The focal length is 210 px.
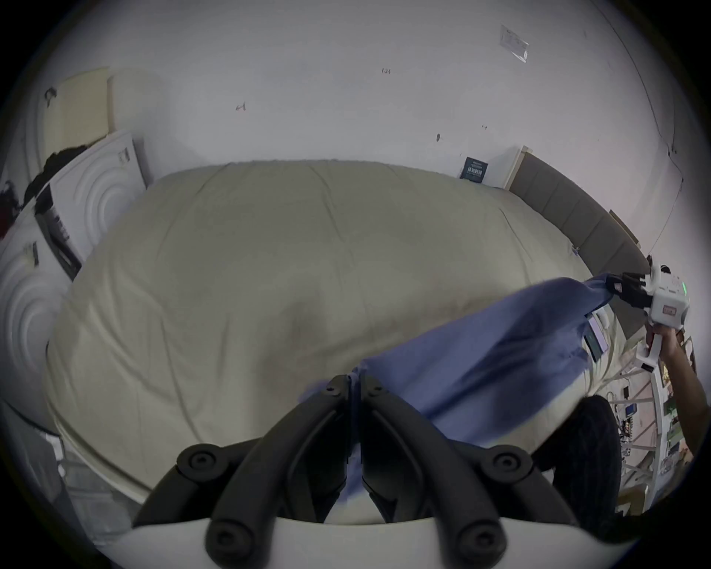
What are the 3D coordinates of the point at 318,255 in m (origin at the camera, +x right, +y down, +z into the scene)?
(-0.070, -0.057, 0.388)

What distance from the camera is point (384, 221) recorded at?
1.631 ft

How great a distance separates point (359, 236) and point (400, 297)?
0.551ft

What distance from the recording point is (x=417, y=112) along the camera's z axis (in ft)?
2.554

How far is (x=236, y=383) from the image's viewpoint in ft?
0.737

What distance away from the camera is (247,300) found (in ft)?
0.995

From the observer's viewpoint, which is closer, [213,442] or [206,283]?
[213,442]

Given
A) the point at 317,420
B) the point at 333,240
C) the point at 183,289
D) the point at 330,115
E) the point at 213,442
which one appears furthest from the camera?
the point at 330,115

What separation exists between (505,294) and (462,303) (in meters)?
0.146

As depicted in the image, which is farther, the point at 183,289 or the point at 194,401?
the point at 183,289

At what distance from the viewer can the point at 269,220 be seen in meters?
0.439

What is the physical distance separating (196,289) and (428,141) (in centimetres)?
118.2

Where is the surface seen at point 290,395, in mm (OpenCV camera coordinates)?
(-81, 136, 230)

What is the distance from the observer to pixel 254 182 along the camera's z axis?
22.36 inches

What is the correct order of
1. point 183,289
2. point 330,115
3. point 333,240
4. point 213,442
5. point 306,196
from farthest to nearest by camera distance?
point 330,115, point 306,196, point 333,240, point 183,289, point 213,442

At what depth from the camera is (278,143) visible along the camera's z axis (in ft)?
2.717

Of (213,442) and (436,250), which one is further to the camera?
(436,250)

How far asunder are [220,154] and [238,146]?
0.111 meters

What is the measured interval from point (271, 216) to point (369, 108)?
2.558 feet

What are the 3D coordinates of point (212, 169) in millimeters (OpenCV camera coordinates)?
(-576, -467, 635)

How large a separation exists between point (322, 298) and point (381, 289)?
10.1 centimetres

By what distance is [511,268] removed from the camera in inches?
18.70

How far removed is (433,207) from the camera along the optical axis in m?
0.606
